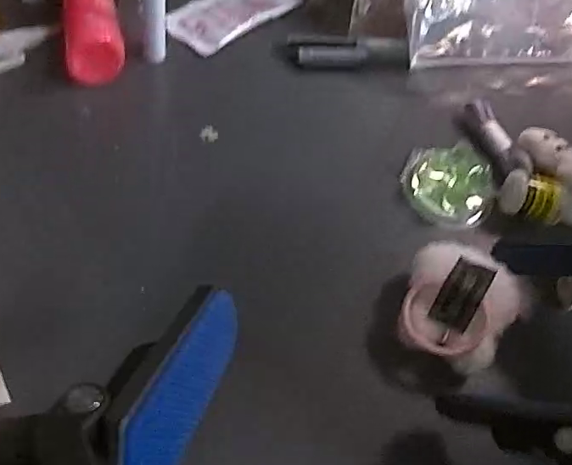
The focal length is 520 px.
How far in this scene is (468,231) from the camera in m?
0.23

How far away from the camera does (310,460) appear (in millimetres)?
174

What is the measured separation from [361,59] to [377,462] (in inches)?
8.49

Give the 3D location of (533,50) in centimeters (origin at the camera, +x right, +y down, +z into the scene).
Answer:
(15.9, -11.8, 29.6)

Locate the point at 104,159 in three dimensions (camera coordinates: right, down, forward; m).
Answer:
(-0.087, -0.031, 0.236)

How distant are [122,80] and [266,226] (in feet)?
0.39

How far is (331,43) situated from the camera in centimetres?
28.7

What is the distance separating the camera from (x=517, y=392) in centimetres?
19.1

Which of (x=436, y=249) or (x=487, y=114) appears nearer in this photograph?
(x=436, y=249)

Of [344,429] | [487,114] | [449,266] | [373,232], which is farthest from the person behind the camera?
[487,114]

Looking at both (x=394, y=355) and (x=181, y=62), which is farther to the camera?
(x=181, y=62)

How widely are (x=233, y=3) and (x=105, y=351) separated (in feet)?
0.74

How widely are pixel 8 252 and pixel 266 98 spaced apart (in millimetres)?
152

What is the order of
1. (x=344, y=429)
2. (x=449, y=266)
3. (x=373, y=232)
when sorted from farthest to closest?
(x=373, y=232) → (x=449, y=266) → (x=344, y=429)

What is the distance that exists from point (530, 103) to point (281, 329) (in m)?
0.22

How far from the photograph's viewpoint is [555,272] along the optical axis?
19.4cm

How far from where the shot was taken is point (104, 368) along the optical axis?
0.18 meters

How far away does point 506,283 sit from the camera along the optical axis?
0.657 ft

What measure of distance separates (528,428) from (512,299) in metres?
0.07

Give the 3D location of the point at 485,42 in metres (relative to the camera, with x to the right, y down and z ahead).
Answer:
(0.119, -0.115, 0.284)

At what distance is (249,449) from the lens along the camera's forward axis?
0.17 m

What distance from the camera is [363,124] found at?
266 millimetres

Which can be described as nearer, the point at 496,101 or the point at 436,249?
the point at 436,249
